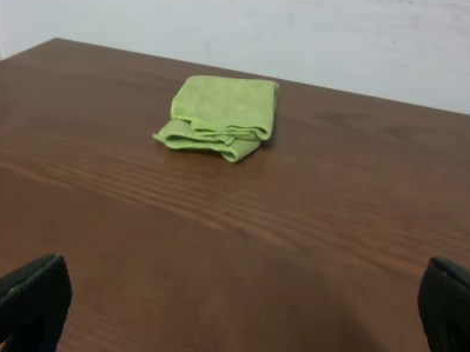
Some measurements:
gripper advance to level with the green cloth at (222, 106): 35.1 cm
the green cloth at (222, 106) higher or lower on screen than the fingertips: Higher
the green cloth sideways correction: Left 2.4 cm
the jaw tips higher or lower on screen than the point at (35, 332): Higher
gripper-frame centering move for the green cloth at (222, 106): Left 2.4 cm, then down 9.0 cm
